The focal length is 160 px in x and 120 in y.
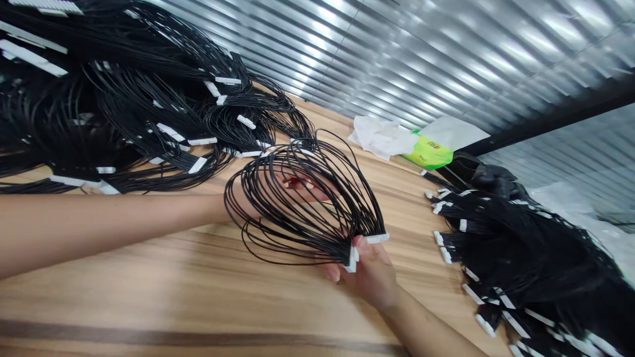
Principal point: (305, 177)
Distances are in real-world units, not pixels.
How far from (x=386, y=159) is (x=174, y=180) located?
0.421m

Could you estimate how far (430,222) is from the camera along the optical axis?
32.4 cm

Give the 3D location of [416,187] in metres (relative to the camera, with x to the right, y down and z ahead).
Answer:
(0.268, 0.032, 0.375)

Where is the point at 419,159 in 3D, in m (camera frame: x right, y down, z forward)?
(0.299, -0.063, 0.408)

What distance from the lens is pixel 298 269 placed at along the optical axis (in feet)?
0.616

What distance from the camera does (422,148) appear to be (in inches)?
16.29

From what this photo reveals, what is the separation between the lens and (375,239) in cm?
14.2

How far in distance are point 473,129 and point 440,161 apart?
0.108m

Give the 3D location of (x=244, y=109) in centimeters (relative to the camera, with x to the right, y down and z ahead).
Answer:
(-9.4, -14.1, 24.2)

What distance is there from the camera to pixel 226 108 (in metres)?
0.223

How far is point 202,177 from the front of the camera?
20.9cm

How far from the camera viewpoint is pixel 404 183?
0.366 m

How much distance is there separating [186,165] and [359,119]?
0.372m

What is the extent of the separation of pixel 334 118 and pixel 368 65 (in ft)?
7.153

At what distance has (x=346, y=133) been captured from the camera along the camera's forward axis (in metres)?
0.398

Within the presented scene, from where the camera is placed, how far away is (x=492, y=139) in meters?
0.465

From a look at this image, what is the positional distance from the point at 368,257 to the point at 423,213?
0.284m

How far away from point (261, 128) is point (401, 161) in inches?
14.51
